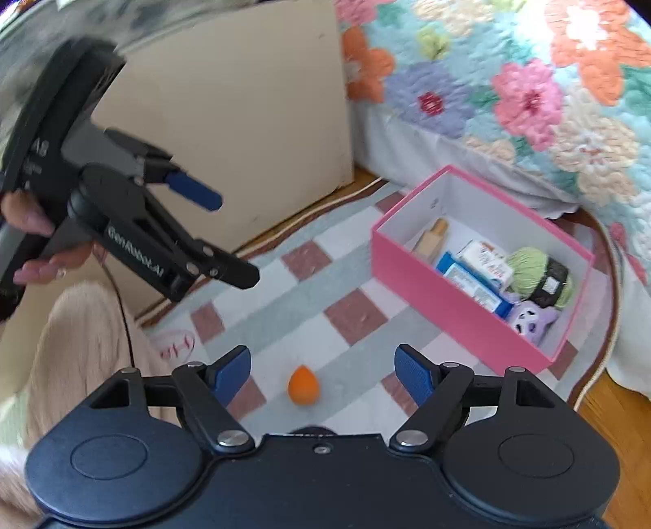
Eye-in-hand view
Any idea how far the orange egg-shaped sponge near [303, 385] is from the purple toy near [529, 320]?
=> approximately 31.7 centimeters
Any idea how far point [472, 118] is from the open pink box near [447, 309]?
=> approximately 33.5 centimeters
Any idea how far point [338, 97] is from point [528, 313]?
=> approximately 44.6 centimeters
Any idea how far point [287, 285] is from point [275, 355]?
=> approximately 11.7 centimeters
Any idea how far point [508, 402] is from point [364, 387]?
=> approximately 32.5 centimeters
